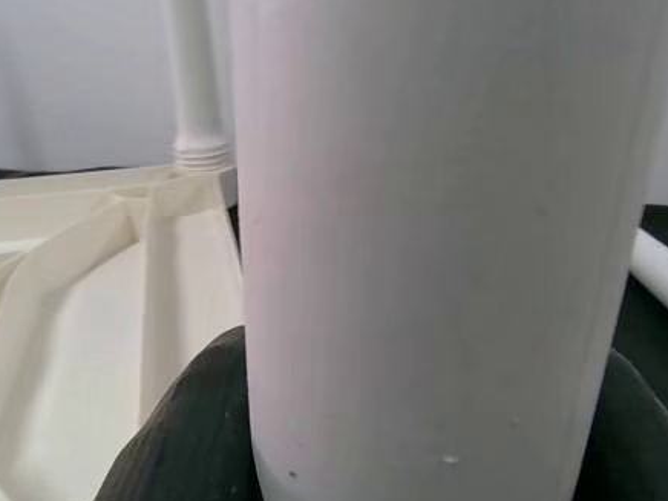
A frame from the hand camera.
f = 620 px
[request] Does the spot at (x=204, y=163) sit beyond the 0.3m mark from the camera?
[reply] yes
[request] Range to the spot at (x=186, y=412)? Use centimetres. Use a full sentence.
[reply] The range from the camera to the spot at (x=186, y=412) is 6.2cm.
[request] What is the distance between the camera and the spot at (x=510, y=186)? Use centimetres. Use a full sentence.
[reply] From the lens, the spot at (x=510, y=186) is about 5.1cm away.
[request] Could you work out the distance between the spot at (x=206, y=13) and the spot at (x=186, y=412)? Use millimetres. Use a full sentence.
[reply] A string stretched from the spot at (x=206, y=13) to the spot at (x=186, y=412) would measure 486mm.
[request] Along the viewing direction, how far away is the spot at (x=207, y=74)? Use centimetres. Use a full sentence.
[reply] From where the picture was taken, the spot at (x=207, y=74) is about 50.4cm away.
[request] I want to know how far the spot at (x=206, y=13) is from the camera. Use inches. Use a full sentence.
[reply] From where the picture was taken, the spot at (x=206, y=13) is about 19.5in away.
